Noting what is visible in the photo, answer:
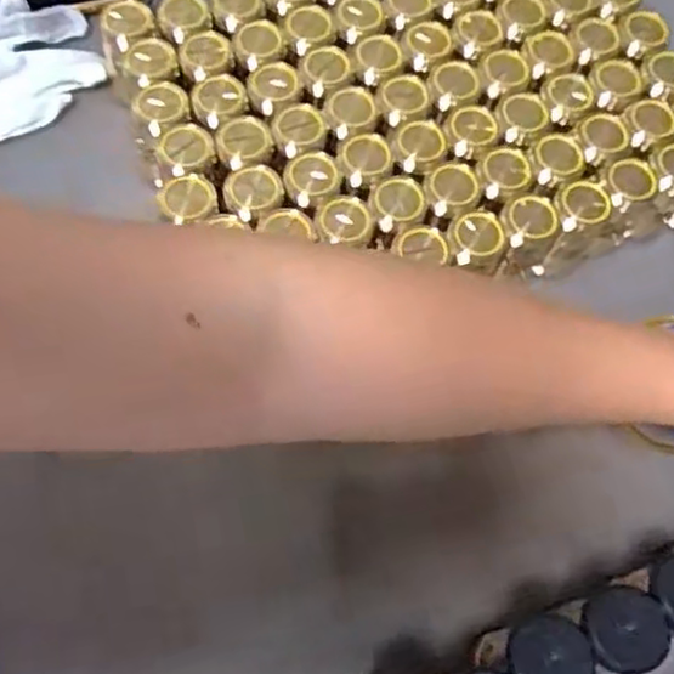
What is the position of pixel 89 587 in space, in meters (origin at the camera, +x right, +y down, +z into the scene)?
(-0.122, 0.123, 0.423)

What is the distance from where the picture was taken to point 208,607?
427mm

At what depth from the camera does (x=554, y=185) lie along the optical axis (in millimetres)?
473

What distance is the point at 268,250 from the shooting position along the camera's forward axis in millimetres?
283

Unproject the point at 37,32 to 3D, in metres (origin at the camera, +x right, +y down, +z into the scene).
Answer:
(-0.186, -0.189, 0.521)

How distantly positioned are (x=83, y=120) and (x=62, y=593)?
0.915 ft

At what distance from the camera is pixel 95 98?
52.5 centimetres

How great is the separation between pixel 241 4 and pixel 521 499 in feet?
1.06

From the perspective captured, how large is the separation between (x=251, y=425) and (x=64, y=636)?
18.9 centimetres

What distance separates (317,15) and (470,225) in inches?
6.24

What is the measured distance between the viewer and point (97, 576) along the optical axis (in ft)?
1.39

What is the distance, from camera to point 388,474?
1.500 ft

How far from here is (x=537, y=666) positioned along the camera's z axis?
359 millimetres

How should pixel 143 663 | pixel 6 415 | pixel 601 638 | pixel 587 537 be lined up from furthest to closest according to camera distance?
pixel 587 537, pixel 143 663, pixel 601 638, pixel 6 415

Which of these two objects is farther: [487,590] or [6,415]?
[487,590]

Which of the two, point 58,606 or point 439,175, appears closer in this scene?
point 58,606

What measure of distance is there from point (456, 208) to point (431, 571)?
0.19 meters

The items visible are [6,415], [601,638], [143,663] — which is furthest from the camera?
[143,663]

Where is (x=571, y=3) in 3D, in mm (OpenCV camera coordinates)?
(142, -203, 525)

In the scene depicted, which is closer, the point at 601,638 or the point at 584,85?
the point at 601,638

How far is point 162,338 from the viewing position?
0.26 meters

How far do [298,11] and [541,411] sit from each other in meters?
0.29

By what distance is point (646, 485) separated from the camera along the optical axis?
0.47m
